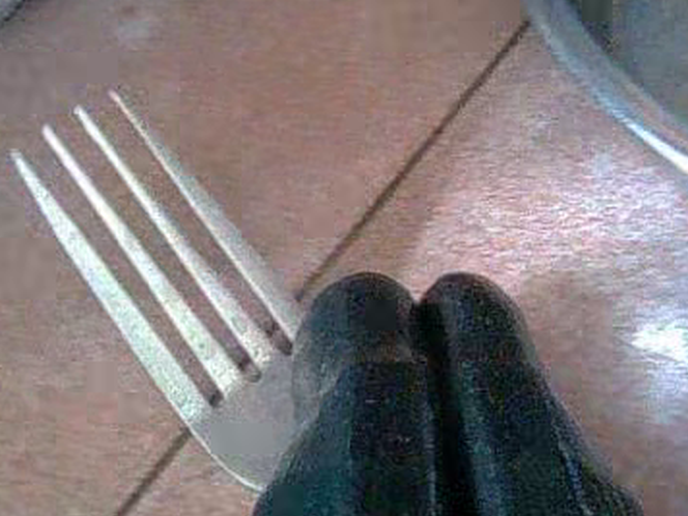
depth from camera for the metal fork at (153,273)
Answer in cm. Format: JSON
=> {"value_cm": 12.9}
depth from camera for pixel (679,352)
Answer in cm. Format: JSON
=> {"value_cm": 10.2}
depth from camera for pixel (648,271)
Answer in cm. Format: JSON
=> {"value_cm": 11.0}
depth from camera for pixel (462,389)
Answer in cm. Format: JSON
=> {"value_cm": 7.7}
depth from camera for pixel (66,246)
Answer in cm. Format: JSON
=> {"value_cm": 13.6}
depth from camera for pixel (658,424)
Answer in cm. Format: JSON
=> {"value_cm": 9.7}
